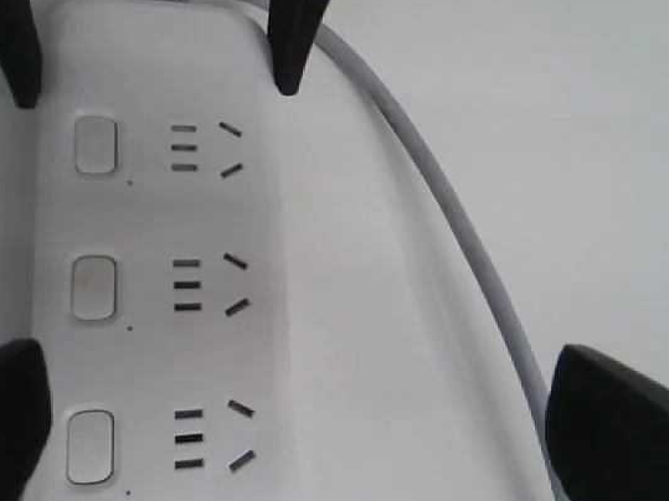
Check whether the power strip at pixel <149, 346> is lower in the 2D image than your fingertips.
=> no
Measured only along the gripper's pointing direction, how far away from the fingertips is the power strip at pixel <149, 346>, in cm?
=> 4.8 cm
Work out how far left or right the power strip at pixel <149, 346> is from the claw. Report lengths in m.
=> 0.040 m left
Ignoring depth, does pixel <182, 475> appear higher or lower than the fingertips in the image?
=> lower
